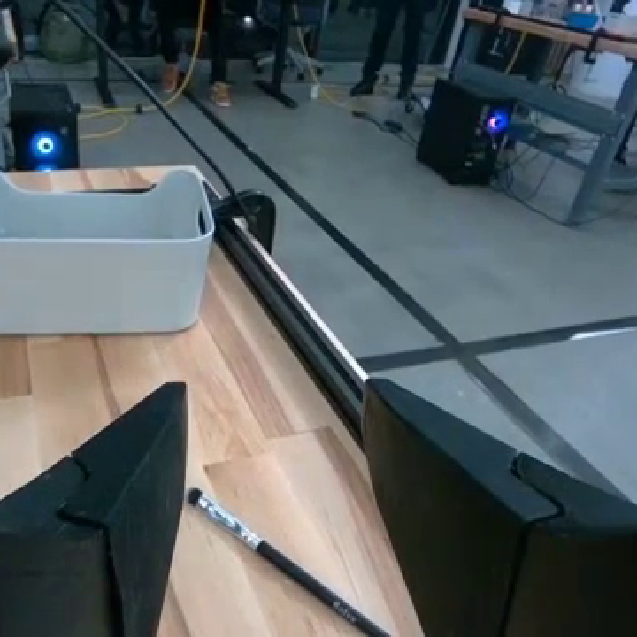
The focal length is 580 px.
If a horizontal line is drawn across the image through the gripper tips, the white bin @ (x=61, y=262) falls above it.
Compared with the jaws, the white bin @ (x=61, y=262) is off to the left.
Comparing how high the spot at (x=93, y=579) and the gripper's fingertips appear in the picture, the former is lower.
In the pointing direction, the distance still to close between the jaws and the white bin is 27.4 cm.
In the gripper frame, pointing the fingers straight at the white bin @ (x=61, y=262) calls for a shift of 12.7 cm left and 4.4 cm down.
